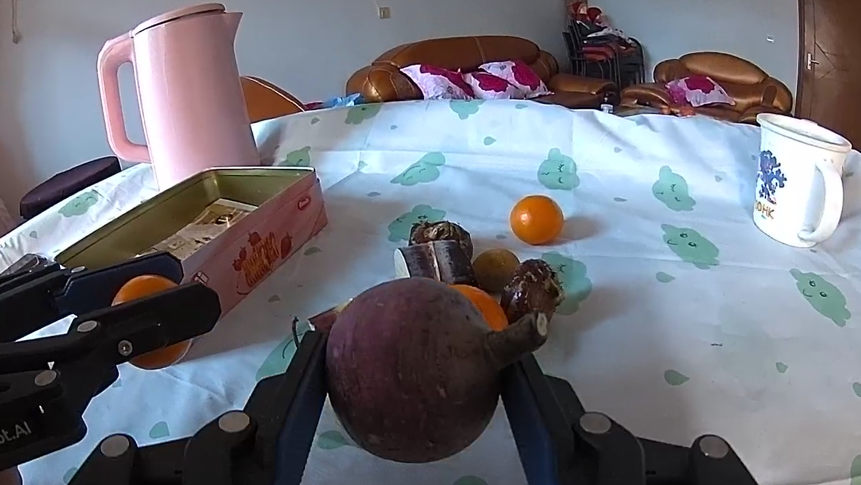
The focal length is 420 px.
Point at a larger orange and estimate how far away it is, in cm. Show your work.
Location: (536, 220)
Opposite edges: (518, 201), (555, 238)
Size in pixels = √((555 - 518)² + (238 - 201)²) = 52 px
Actual size ≈ 3.8 cm
Depth = focal length × actual size / size in pixels = 420 × 3.8 / 52 = 30.7 cm
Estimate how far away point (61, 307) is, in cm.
12.6
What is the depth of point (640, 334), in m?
0.20
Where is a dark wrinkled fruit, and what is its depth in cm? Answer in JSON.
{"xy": [415, 361], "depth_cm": 9.3}
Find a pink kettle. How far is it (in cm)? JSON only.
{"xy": [195, 121], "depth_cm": 42.0}
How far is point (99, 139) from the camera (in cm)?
191.6
